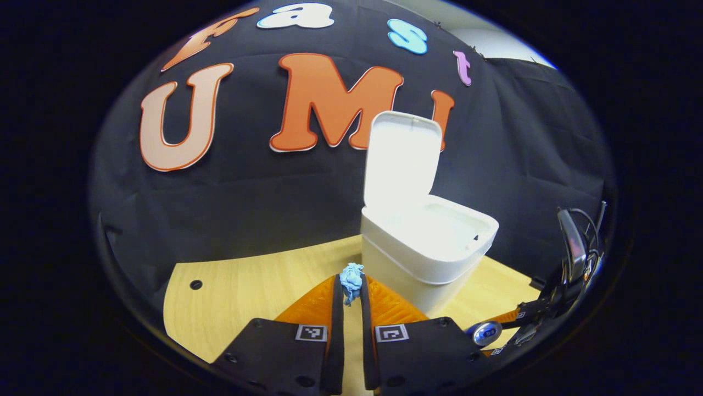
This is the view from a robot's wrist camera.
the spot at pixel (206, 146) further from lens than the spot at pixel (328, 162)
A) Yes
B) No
B)
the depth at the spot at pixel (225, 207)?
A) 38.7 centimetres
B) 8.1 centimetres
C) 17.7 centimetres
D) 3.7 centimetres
A)
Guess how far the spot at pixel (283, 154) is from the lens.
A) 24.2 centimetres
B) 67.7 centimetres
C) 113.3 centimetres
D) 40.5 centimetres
D)
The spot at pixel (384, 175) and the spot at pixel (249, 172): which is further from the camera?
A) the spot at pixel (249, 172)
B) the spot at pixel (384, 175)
A)
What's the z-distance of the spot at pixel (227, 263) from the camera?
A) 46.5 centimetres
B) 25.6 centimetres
A)
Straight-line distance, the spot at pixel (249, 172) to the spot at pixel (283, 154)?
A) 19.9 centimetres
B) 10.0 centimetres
B)
